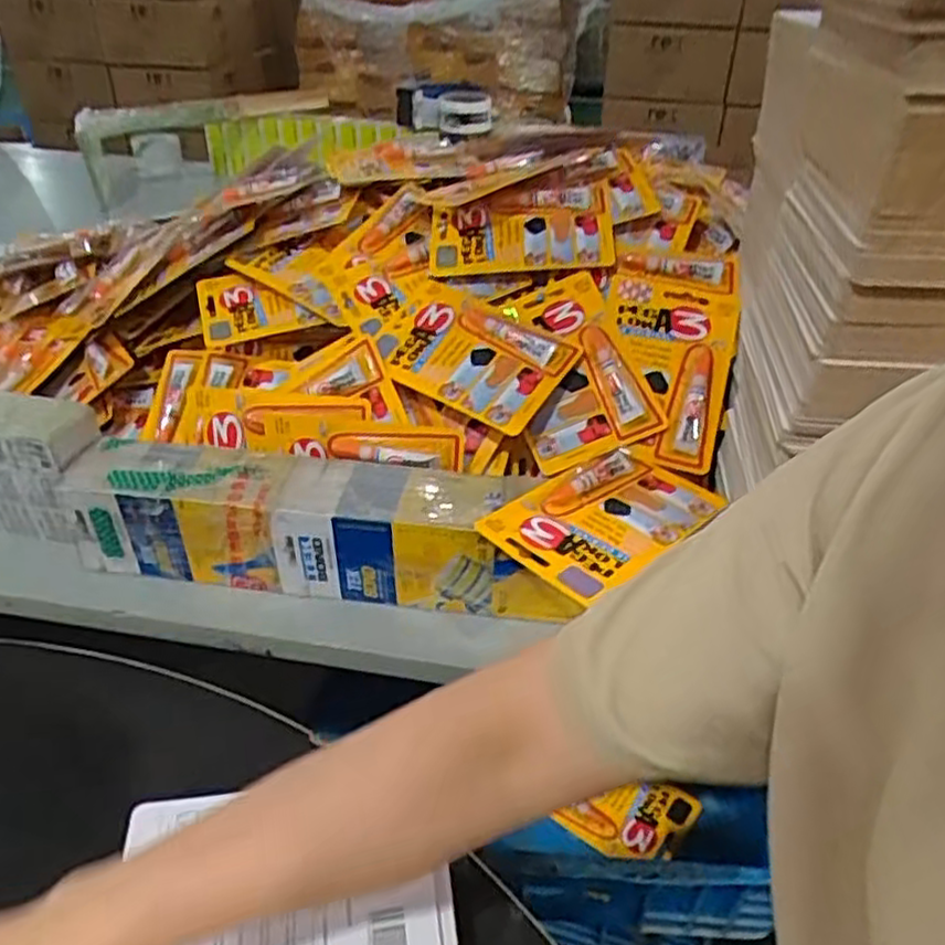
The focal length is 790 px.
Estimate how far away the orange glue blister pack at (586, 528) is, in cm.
58.4
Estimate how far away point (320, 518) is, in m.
0.59
